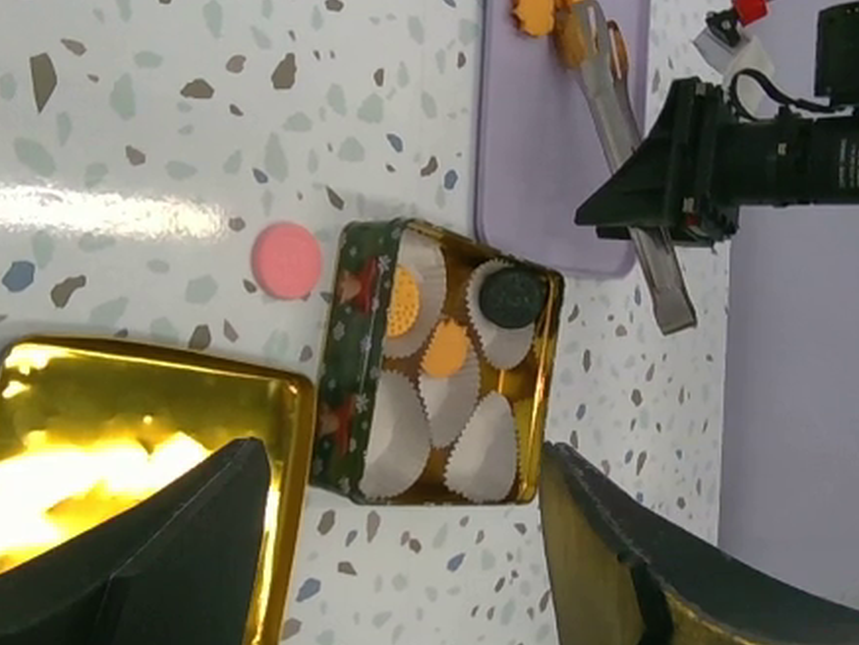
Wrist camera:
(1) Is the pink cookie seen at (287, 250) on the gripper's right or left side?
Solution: For the pink cookie seen at (287, 250), it's left.
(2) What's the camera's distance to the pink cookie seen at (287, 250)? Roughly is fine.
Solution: 18 in.
